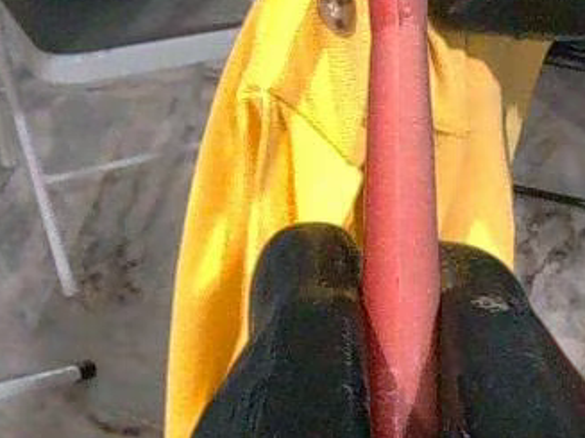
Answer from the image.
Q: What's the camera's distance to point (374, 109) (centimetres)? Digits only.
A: 9.1
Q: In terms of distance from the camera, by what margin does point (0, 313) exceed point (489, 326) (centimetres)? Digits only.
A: 110.9
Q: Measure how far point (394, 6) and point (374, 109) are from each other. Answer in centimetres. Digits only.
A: 1.5
